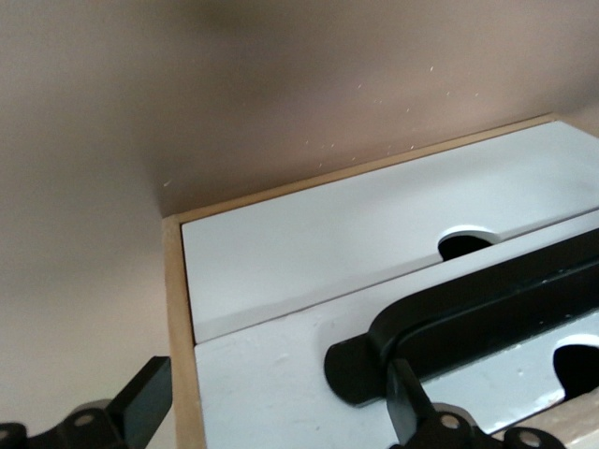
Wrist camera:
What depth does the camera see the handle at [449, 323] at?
Close to 15.9 centimeters.

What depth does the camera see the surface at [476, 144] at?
Close to 30.2 centimeters.

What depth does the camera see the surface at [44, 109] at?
Close to 19.3 centimeters.

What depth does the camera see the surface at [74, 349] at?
Close to 30.9 centimeters.

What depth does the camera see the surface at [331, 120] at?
Close to 25.8 centimeters.

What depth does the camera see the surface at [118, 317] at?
Close to 30.4 centimeters.

